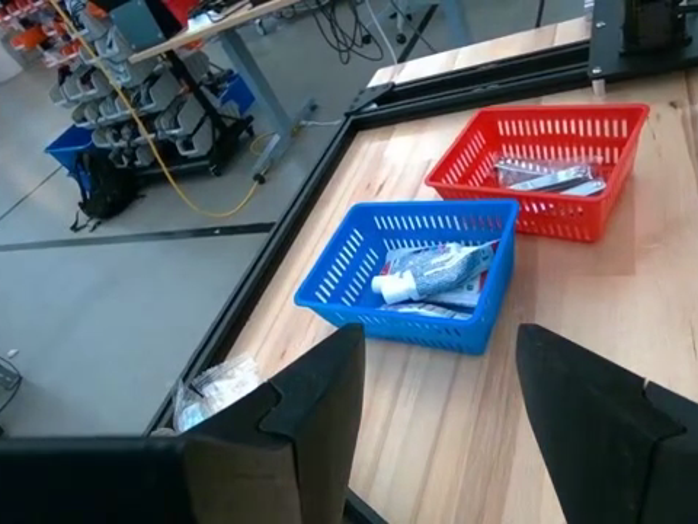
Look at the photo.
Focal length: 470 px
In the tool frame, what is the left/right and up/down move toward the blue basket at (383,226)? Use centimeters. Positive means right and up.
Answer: (-2.7, -5.4)
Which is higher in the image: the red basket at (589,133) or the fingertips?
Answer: the red basket at (589,133)
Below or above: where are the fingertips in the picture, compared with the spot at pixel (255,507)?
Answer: above
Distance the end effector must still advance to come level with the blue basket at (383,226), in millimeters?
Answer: 309
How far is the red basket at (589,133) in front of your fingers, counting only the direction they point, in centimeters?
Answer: 32.0
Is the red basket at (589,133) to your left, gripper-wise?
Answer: no
